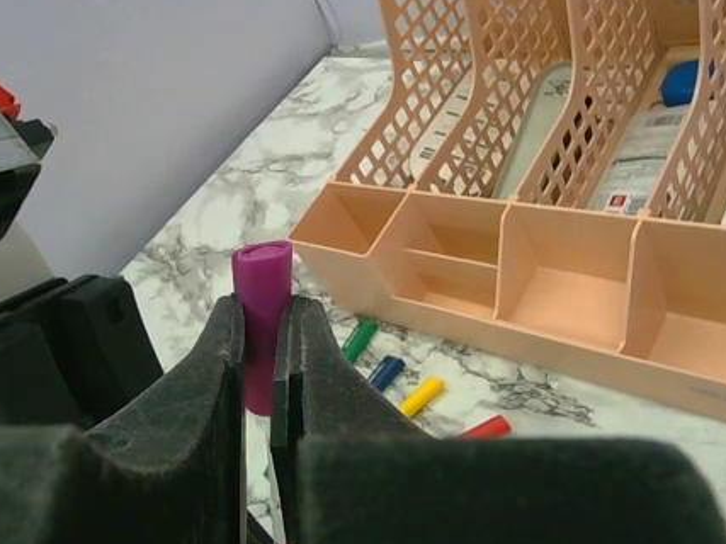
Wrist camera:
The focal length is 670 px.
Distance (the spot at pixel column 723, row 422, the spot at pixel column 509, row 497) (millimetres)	402
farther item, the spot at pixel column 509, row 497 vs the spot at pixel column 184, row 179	spot at pixel column 184, row 179
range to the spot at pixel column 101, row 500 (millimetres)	36
